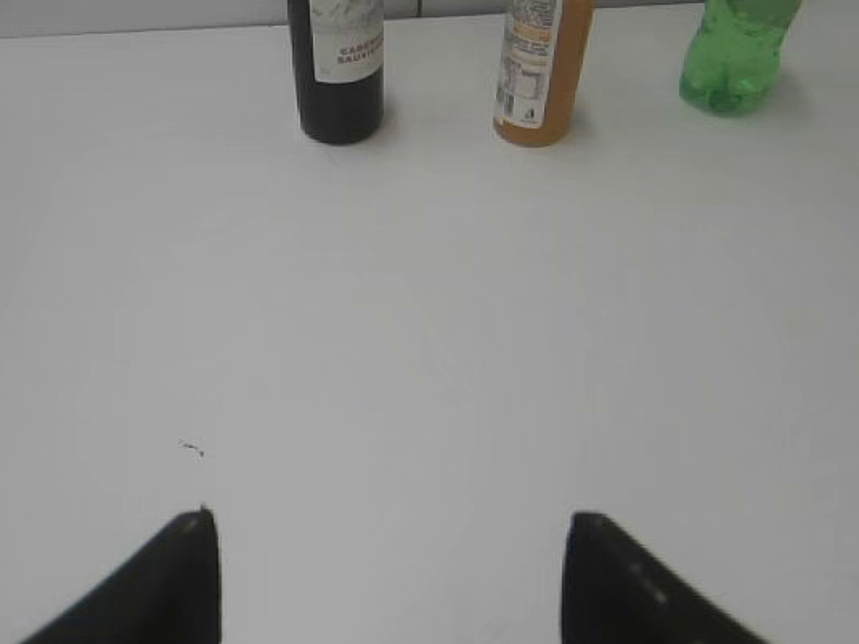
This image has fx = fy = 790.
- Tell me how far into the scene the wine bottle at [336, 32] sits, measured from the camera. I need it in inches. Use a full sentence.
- The distance from the camera to the wine bottle at [336, 32] is 19.0 inches.
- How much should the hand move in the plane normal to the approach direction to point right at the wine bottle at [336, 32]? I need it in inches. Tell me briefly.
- Move 1.1 inches left and 3.6 inches up.
